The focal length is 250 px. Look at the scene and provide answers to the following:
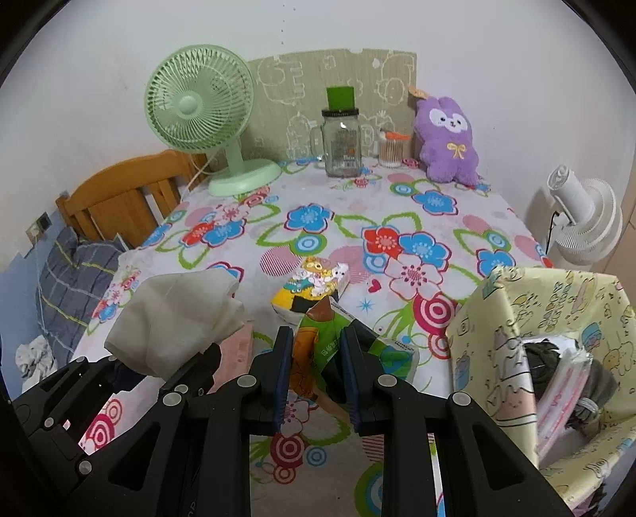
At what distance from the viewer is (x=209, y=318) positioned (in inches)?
4.69

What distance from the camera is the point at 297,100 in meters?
0.474

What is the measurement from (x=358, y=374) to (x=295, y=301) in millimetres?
147

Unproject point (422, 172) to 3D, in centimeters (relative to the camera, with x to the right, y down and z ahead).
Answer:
(23.4, -22.1, 46.9)

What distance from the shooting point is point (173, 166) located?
0.563m

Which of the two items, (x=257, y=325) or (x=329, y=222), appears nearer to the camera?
(x=257, y=325)

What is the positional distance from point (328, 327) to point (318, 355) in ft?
0.055

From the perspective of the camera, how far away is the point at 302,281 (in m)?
0.241

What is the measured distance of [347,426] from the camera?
16.0cm

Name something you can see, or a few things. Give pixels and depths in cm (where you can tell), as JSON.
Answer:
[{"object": "green desk fan", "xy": [198, 99], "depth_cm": 28.8}, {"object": "purple plush", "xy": [445, 139], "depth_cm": 38.9}, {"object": "small cartoon-printed pouch", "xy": [315, 283], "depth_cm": 23.8}, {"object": "glass mug jar", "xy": [342, 139]}, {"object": "yellow cartoon-print box", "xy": [497, 329], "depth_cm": 10.9}]

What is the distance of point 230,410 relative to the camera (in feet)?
0.204

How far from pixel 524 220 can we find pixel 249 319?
0.874 m

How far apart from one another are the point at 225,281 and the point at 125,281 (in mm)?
314

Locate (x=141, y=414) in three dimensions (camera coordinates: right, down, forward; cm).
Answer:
(-17.3, 14.1, 16.6)

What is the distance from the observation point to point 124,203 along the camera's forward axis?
0.658m

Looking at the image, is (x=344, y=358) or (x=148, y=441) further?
(x=344, y=358)

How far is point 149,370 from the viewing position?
0.104 metres

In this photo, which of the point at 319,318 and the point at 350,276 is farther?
the point at 350,276
